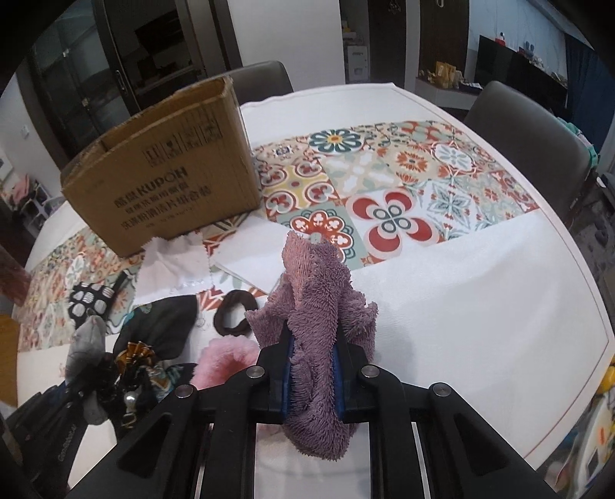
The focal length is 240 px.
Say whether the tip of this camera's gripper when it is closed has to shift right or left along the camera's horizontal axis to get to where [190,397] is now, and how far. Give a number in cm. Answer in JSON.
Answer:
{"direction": "left", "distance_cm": 4.0}

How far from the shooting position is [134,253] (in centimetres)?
28.3

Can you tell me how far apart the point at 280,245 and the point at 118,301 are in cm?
24.0

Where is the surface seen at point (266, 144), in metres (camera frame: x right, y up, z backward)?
(-0.082, 0.220, -0.388)

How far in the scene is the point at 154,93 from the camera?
2.096 metres

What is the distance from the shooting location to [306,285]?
113 mm

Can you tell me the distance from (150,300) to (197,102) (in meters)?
0.283

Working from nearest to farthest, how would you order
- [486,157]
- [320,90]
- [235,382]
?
[235,382], [486,157], [320,90]

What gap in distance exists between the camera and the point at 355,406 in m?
0.063

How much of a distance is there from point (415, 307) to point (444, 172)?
0.230 m

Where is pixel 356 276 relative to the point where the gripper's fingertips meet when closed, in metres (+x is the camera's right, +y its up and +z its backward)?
(0.043, 0.025, -0.099)

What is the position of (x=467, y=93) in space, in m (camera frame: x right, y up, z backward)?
(1.600, 1.744, -1.532)

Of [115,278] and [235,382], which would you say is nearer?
[235,382]

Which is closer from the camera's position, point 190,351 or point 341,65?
point 190,351

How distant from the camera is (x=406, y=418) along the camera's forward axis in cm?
5.3

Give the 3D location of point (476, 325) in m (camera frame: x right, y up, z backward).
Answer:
(0.161, -0.059, -0.185)

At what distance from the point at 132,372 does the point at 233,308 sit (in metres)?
0.120

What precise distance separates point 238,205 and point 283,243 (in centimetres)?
8.0

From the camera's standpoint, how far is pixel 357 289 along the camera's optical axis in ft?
0.725

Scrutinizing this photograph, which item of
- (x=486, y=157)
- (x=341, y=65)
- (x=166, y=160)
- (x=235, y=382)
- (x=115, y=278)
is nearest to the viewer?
(x=235, y=382)

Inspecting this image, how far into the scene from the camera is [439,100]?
1633 millimetres

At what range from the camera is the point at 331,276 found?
12.0cm

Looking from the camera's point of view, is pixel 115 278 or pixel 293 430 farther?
pixel 115 278

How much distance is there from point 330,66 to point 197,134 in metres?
1.416

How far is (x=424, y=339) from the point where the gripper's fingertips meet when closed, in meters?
0.119

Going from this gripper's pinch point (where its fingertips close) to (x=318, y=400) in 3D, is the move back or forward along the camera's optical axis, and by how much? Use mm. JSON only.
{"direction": "back", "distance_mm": 46}

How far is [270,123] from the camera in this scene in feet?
1.452
